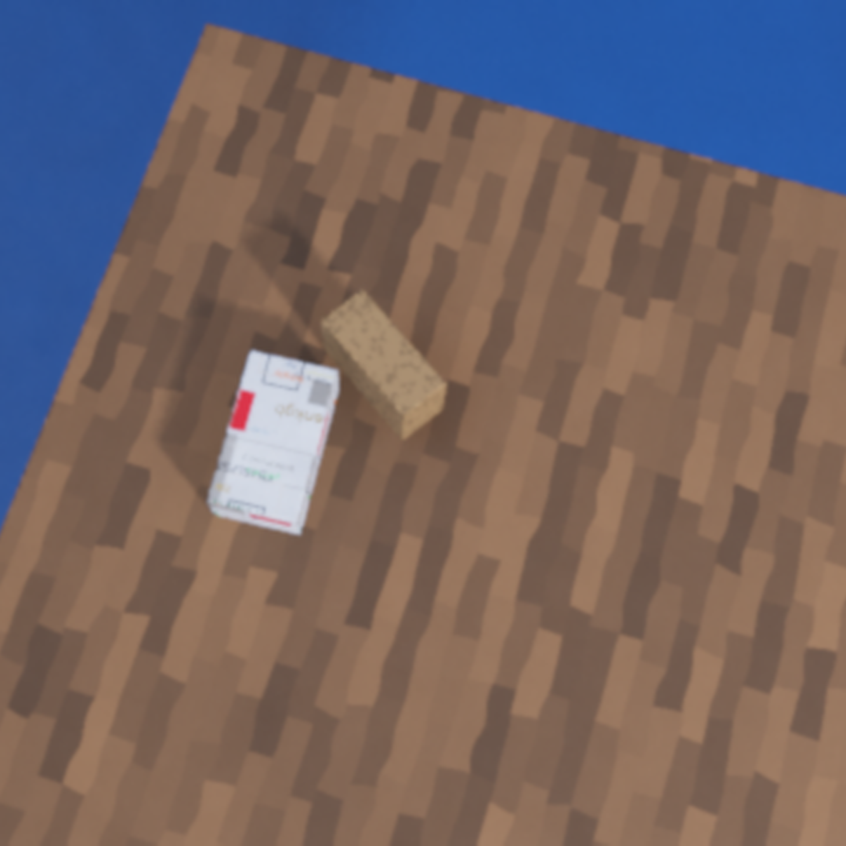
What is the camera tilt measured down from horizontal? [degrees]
72 deg.

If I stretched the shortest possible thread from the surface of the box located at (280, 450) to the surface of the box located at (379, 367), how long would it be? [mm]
7 mm.

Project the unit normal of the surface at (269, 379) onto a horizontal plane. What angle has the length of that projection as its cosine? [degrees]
90 deg.

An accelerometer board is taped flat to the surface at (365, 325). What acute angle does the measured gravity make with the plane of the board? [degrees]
90 deg.

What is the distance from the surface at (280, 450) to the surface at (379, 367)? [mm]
60 mm.

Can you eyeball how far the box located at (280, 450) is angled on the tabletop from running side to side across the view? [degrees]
77 deg.

